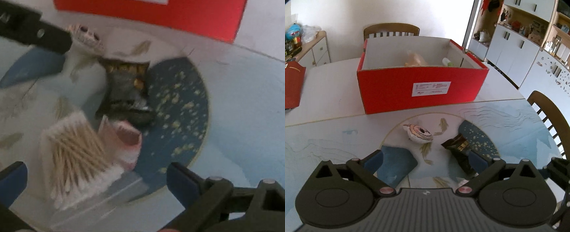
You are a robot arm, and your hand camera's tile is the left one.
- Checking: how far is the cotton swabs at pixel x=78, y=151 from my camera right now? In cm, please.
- 19.4 centimetres
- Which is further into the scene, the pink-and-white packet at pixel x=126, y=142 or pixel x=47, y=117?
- pixel x=47, y=117
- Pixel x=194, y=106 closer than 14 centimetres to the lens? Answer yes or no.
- no
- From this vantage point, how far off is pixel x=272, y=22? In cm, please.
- 36.2 centimetres
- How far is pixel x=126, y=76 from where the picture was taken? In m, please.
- 0.231 metres
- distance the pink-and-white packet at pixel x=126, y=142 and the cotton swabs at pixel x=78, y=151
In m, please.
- 0.040 metres
